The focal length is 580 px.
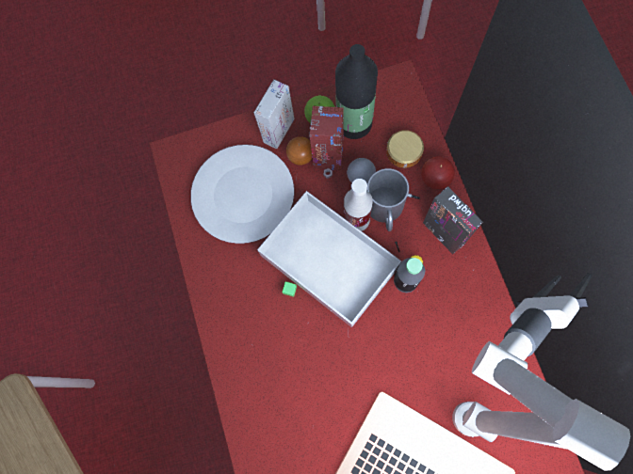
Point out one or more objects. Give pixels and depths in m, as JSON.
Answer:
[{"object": "can", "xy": [405, 149], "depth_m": 1.360}, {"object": "mug", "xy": [387, 194], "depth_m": 1.366}, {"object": "bottle", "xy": [358, 205], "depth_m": 1.191}, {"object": "box", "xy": [274, 114], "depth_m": 1.278}]

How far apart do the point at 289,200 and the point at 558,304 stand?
65.2cm

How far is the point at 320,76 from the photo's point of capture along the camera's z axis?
219.5 cm

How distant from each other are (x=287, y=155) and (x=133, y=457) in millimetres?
1172

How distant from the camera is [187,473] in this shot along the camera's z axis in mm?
1845

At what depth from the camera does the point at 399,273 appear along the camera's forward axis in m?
1.198

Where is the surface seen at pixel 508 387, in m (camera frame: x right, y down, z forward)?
(0.252, 0.198, 0.769)

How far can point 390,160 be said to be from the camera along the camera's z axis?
4.531 feet

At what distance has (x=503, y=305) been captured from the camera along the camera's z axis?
1.290 metres

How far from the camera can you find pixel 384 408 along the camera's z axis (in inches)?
48.54

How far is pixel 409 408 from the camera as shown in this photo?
1231 mm

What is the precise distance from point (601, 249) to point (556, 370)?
2.003 feet

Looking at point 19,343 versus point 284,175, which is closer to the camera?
point 284,175

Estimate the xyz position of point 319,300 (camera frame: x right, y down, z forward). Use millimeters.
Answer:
(7, 141, 1277)

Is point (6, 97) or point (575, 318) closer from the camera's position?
point (575, 318)

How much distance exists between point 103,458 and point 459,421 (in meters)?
1.250

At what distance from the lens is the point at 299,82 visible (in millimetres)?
2193

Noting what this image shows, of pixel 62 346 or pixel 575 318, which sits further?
pixel 62 346
